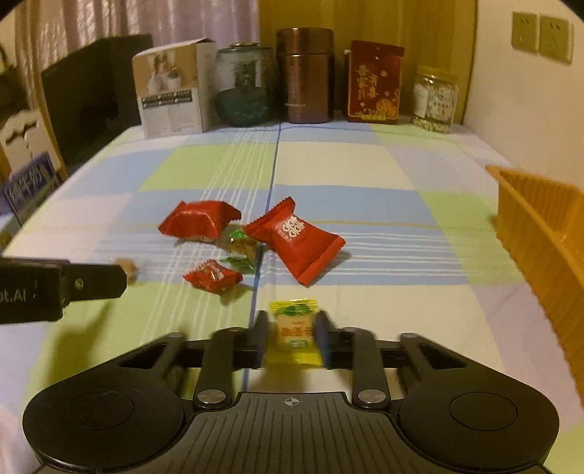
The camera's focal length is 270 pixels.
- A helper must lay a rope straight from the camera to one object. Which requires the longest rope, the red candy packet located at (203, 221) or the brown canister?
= the brown canister
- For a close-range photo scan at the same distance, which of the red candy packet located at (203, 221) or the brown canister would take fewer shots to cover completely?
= the red candy packet
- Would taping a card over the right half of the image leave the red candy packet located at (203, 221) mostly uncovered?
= yes
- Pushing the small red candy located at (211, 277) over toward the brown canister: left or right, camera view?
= right
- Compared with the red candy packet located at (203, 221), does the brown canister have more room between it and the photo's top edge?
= no
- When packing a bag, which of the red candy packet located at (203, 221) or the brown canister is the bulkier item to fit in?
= the brown canister
